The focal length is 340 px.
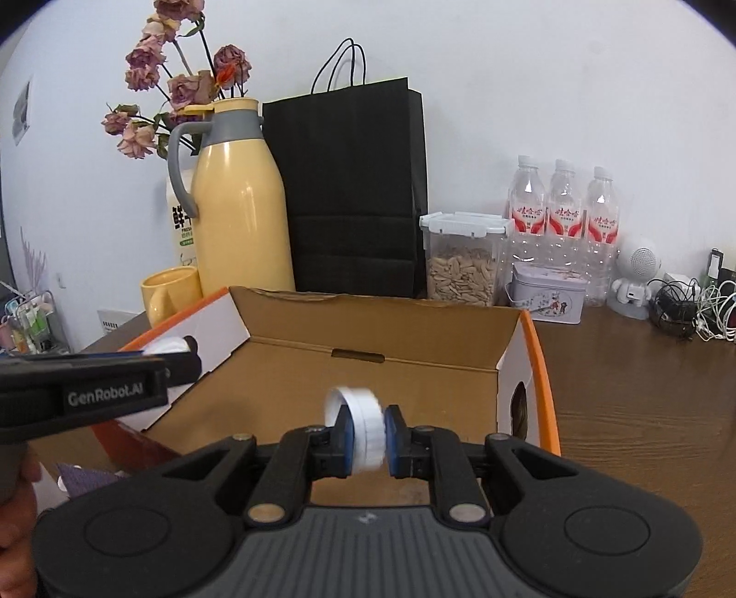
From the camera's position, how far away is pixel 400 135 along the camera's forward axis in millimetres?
402

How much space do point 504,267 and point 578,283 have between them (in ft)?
0.356

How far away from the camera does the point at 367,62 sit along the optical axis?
0.457 m

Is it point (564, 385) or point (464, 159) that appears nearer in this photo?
point (564, 385)

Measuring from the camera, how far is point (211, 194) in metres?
0.373

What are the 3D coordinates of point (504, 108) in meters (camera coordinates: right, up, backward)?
(0.216, 0.357, -0.430)

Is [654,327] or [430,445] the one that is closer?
[430,445]

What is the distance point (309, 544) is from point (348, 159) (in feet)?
1.611

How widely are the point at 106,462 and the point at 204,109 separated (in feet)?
1.362

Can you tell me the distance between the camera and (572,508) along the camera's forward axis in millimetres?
51

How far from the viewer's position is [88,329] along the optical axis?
1136mm

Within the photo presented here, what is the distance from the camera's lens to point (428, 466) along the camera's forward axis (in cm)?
9.0

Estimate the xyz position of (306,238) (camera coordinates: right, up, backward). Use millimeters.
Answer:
(-99, 149, -525)

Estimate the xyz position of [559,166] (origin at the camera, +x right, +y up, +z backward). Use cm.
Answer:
(29.5, 25.7, -42.7)

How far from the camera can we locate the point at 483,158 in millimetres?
481

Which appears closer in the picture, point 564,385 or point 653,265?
point 564,385

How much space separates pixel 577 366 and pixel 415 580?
1.193 ft

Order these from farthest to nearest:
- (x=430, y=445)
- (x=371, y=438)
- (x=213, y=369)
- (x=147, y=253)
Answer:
(x=147, y=253) > (x=213, y=369) > (x=371, y=438) > (x=430, y=445)

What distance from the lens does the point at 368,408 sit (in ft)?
0.409

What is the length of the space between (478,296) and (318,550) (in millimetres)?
441

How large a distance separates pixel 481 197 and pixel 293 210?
307 mm

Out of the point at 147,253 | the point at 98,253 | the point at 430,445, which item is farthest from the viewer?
the point at 98,253

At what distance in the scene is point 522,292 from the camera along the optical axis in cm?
42.6
